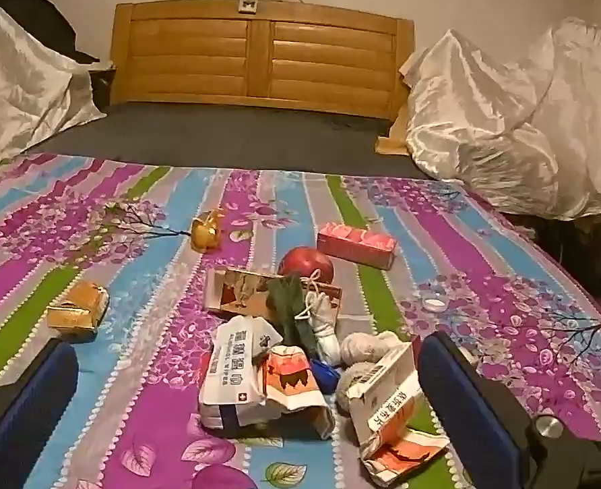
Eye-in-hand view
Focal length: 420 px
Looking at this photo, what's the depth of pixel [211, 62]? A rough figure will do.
186 centimeters.
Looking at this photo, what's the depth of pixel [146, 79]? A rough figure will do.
187 centimeters.
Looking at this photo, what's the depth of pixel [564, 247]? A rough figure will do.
150 centimeters.
